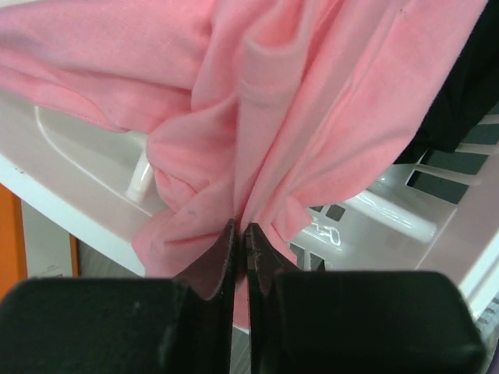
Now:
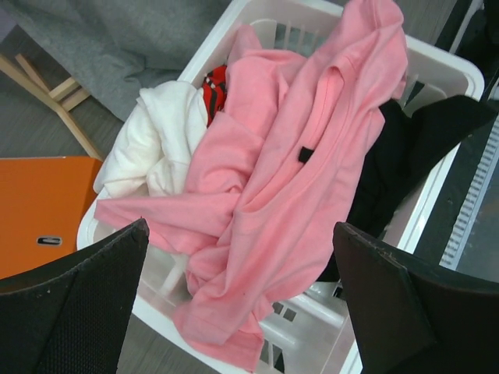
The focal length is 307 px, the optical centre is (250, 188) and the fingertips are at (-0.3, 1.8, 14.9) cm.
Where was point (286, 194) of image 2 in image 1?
out of view
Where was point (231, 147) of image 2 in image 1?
out of view
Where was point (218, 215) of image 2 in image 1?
[175, 31]
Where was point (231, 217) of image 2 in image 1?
[208, 37]
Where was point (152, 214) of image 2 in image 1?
[39, 49]
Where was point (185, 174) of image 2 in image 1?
out of view
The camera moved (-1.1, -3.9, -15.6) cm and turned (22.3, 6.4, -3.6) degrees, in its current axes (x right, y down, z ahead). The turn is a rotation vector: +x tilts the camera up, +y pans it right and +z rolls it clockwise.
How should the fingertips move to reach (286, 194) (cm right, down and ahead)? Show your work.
In image 1: out of view, so can't triangulate
Depth ≈ 30.2 cm
Right of the camera = (x - centre x) · depth / focal length = (286 - 250) · 30.2 / 307 = 3.5 cm
Down from the camera = (y - centre y) · depth / focal length = (194 - 188) · 30.2 / 307 = 0.6 cm
From the fingertips = (right, down, depth) - fingertips = (3.5, 0.6, 30.2) - (-0.3, 1.8, 14.9) = (3.8, -1.2, 15.3) cm
Between the fingers? no
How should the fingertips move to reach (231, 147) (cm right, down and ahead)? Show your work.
In image 1: out of view, so can't triangulate
Depth ≈ 31.3 cm
Right of the camera = (x - centre x) · depth / focal length = (231 - 250) · 31.3 / 307 = -1.9 cm
Down from the camera = (y - centre y) · depth / focal length = (147 - 188) · 31.3 / 307 = -4.2 cm
From the fingertips = (right, down, depth) - fingertips = (-1.9, -4.2, 31.3) - (-0.3, 1.8, 14.9) = (-1.6, -6.0, 16.4) cm
Between the fingers? no
